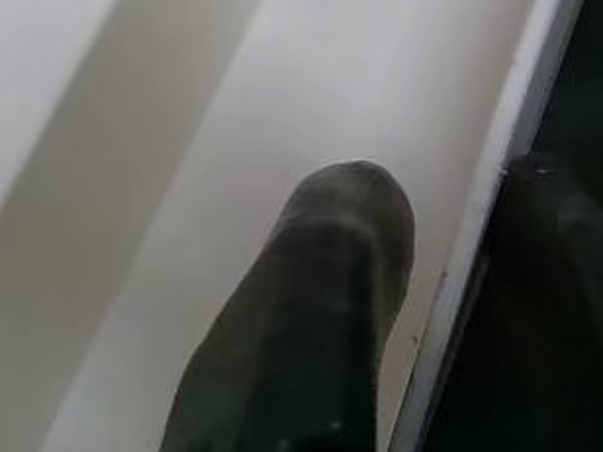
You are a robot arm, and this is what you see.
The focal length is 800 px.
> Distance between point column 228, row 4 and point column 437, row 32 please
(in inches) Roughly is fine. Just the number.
2
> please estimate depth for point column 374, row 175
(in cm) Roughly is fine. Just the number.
9
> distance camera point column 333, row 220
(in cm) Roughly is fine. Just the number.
8
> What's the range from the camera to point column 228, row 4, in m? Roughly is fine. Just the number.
0.17
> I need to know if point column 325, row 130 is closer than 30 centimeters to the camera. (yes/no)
Yes.
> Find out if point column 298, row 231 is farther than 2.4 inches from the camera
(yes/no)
Yes.
